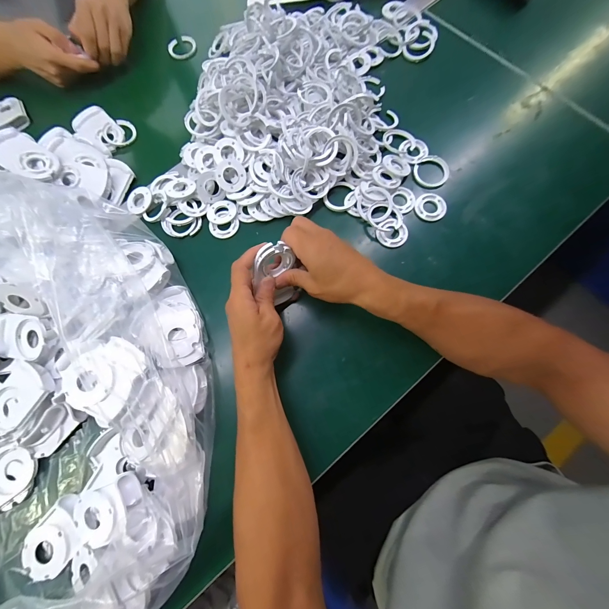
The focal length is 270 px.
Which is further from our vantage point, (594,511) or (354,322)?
(354,322)

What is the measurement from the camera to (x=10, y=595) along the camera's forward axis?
0.31m

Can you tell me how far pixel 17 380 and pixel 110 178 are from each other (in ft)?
1.01

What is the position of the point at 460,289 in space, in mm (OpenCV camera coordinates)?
(217, -21, 381)

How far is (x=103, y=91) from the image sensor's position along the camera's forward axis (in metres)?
0.59

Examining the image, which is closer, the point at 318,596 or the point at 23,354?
the point at 318,596

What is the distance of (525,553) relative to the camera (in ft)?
0.73

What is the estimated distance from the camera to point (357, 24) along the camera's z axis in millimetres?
480

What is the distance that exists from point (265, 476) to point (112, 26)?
71.0 centimetres

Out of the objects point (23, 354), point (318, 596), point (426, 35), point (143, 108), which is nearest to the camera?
point (318, 596)

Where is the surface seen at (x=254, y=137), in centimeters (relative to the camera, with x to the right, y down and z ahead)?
(-7.3, -24.3, 39.8)

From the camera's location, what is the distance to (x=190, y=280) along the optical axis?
0.42m

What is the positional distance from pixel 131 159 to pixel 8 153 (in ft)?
1.08

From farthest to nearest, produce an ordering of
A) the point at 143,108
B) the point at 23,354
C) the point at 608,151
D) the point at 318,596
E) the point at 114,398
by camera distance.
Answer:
the point at 143,108
the point at 608,151
the point at 23,354
the point at 114,398
the point at 318,596

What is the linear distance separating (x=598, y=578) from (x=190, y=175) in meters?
0.60

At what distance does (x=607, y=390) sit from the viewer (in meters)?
0.24

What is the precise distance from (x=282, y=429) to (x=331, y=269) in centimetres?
17.9

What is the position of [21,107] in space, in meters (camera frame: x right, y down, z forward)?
(-0.499, -0.347, 0.481)

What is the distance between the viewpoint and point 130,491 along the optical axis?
29.1 centimetres

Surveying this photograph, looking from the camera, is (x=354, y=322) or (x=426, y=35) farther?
(x=426, y=35)

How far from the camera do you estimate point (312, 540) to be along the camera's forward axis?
10.61 inches

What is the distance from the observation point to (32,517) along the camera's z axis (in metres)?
0.33

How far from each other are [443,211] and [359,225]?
121 millimetres
